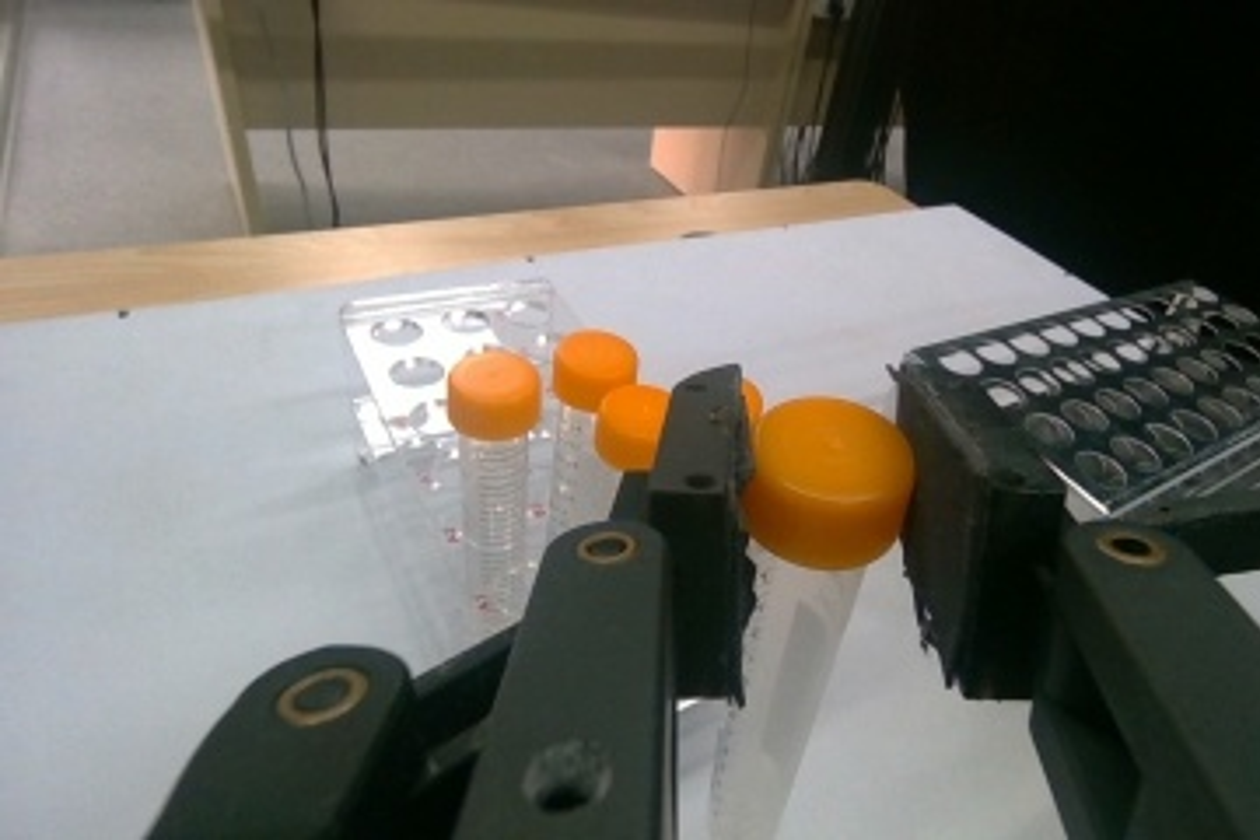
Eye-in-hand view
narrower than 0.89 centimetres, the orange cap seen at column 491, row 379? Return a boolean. False
